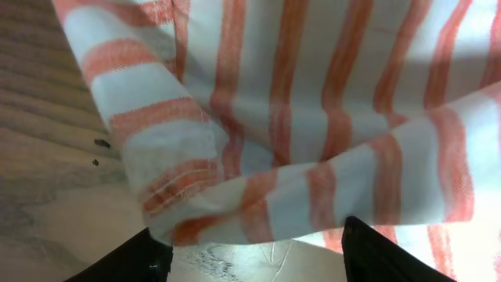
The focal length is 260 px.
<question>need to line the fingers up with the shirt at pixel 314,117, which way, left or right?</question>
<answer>right</answer>
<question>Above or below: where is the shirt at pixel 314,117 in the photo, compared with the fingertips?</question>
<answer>above</answer>
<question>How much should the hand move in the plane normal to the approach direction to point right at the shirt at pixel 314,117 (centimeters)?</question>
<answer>2.5 centimeters right, 3.7 centimeters up</answer>
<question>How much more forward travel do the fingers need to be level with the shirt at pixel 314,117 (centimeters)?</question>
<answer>2.3 centimeters</answer>
